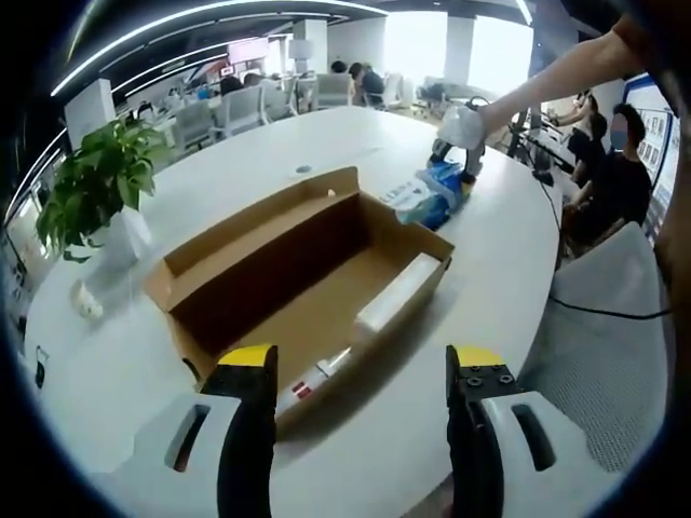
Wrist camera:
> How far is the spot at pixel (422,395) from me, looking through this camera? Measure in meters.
Around 0.210 m.
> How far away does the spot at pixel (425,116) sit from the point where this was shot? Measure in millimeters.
Around 3749 mm.
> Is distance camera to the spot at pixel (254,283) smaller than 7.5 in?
No
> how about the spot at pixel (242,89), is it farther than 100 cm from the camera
Yes
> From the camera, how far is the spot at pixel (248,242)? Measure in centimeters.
Its depth is about 34.9 cm.
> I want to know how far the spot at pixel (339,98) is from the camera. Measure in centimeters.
Its depth is about 256.6 cm.
